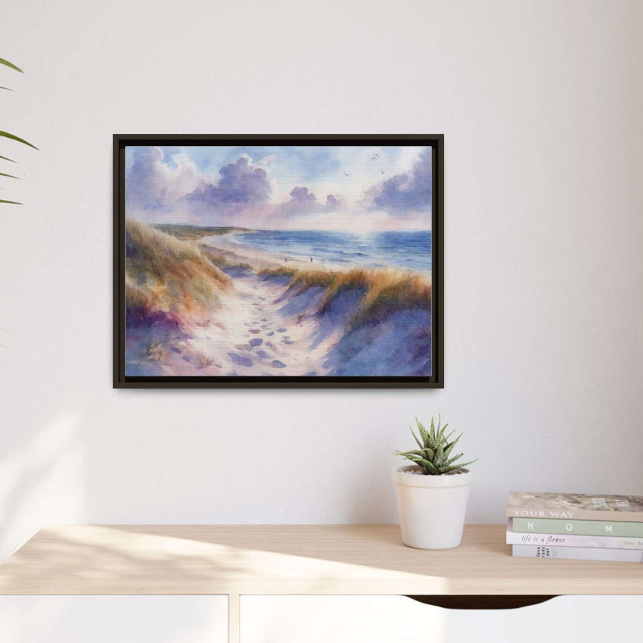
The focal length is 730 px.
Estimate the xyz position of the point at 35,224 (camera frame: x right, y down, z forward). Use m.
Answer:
(-0.70, -0.24, 1.75)

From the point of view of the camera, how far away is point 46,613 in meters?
1.36

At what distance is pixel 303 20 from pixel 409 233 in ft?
1.91

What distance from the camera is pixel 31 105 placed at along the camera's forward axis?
1.74 metres

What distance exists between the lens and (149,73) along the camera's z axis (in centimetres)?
175

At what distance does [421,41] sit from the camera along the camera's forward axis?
1.78 metres

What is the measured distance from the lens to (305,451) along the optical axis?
180 cm

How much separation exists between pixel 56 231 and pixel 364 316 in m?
0.78

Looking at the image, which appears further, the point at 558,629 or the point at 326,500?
the point at 326,500

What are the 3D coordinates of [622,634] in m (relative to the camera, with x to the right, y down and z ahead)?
(0.57, 0.59, 1.42)

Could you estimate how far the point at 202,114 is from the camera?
176 centimetres

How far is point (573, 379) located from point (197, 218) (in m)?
1.01

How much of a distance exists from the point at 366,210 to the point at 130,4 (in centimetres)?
77

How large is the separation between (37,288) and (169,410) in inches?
17.4

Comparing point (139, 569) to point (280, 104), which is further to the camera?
point (280, 104)

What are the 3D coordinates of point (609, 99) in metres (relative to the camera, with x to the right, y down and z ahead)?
(0.71, -0.55, 1.81)

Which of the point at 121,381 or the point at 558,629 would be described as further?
the point at 121,381

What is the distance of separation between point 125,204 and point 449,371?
0.90 m

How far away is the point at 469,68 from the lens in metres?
1.79

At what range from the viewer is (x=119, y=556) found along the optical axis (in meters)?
1.52

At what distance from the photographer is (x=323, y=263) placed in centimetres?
178
